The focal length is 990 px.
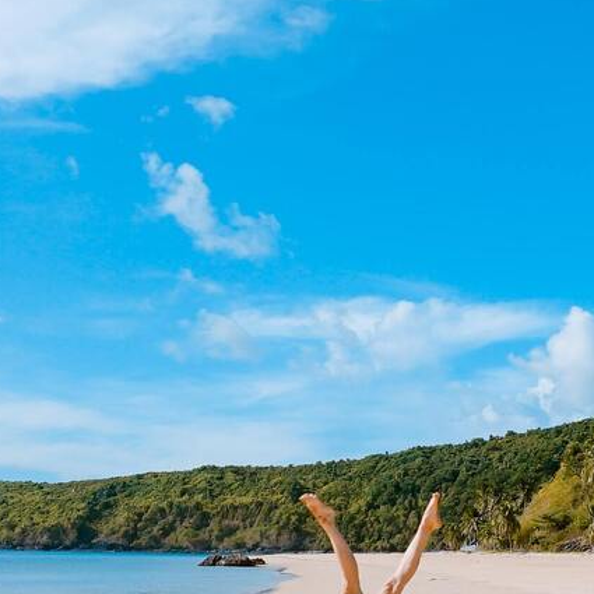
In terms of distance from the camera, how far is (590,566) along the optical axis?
6421 centimetres

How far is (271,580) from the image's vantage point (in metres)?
76.4

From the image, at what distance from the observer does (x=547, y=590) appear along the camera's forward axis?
3732 cm

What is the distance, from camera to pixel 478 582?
4826cm
